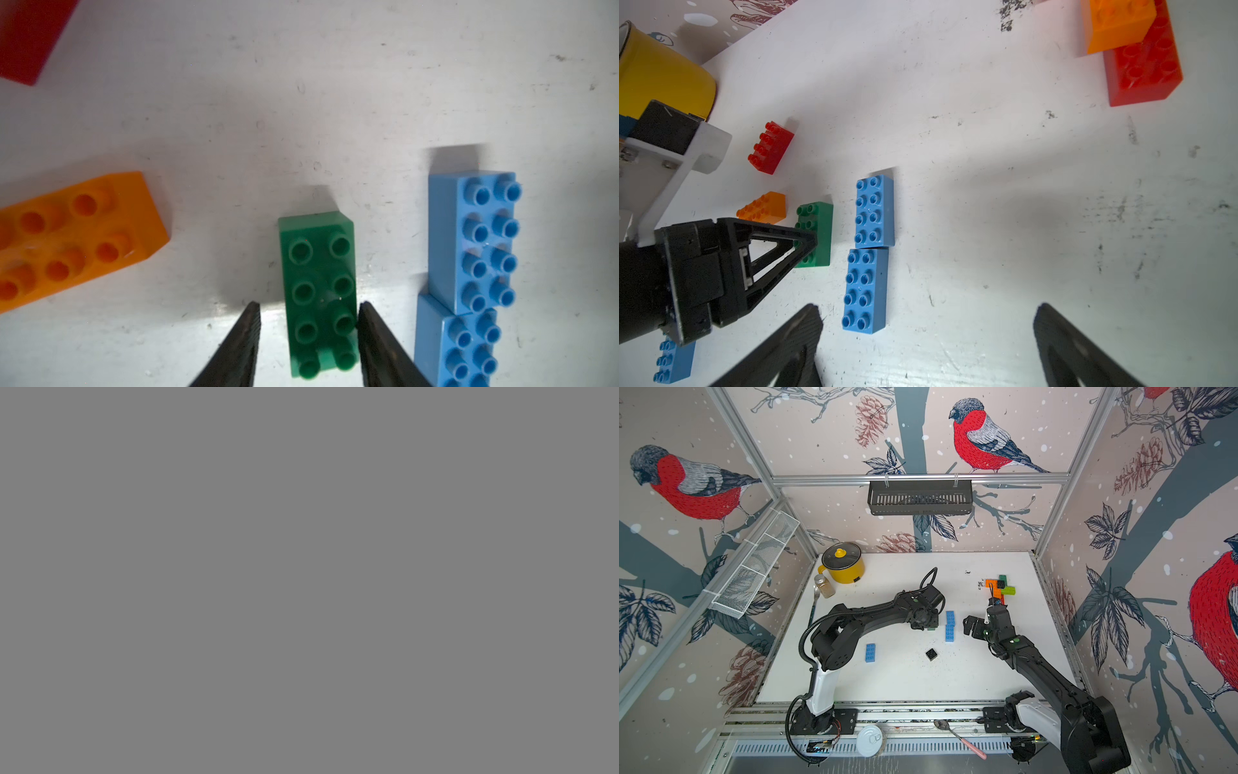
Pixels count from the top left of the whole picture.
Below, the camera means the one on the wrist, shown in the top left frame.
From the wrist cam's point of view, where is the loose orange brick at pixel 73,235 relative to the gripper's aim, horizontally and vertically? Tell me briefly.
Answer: 8.1cm left and 4.1cm up in the end effector's frame.
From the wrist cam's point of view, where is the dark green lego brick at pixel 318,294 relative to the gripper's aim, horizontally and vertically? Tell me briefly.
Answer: 0.4cm right and 0.8cm up in the end effector's frame.
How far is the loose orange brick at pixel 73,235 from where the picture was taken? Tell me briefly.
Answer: About 7.4cm from the camera.
